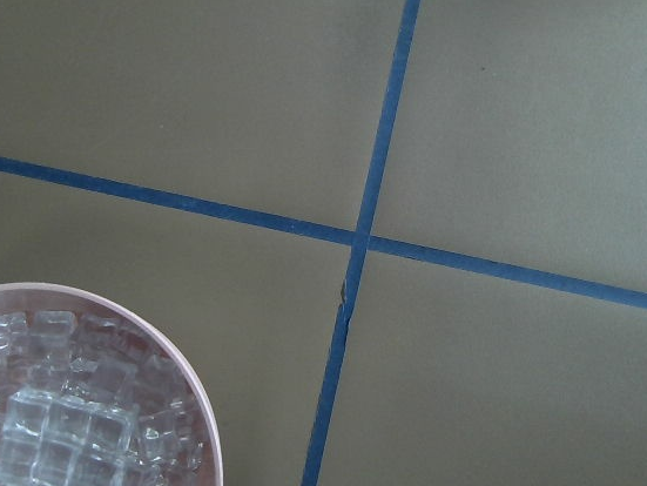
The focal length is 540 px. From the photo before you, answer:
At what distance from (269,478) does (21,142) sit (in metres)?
0.288

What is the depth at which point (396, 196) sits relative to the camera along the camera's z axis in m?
0.374

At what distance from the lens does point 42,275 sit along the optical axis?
0.367 meters

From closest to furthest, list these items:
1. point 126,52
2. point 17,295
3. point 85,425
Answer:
point 17,295, point 85,425, point 126,52

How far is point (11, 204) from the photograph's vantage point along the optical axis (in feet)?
1.220

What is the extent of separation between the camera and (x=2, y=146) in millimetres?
376

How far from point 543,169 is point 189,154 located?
0.243 meters

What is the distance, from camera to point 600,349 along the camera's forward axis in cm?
36.6

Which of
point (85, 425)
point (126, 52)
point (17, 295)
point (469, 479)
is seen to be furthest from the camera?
point (126, 52)

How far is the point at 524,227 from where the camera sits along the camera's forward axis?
37.2 cm

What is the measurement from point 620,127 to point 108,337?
14.27 inches

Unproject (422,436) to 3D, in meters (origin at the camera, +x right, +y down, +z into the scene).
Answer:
(0.065, 0.128, 0.360)

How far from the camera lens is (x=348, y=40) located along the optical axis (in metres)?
0.383

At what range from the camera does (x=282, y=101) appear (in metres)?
0.379

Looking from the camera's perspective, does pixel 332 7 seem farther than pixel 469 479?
Yes

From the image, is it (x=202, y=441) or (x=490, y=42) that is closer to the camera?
(x=202, y=441)

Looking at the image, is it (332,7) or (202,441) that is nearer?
(202,441)

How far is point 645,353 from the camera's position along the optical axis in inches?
14.40

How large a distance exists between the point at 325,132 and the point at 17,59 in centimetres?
22.7

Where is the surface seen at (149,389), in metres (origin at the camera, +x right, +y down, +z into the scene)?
(-0.101, 0.085, 0.311)

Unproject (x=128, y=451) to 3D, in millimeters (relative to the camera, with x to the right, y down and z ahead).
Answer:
(-111, 119, 305)

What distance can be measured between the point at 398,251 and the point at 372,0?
17.8 centimetres

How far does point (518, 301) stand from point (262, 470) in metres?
0.204
